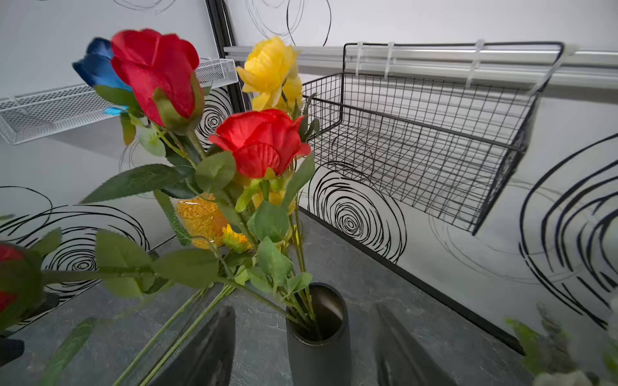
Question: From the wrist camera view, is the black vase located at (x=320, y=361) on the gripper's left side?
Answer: Nope

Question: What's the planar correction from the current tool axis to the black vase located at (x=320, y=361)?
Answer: Shift 19 mm to the right and 178 mm down.

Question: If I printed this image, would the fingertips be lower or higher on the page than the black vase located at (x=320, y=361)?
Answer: The fingertips are higher in the image.

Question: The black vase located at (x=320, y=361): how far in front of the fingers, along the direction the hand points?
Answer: 75 mm from the fingertips.

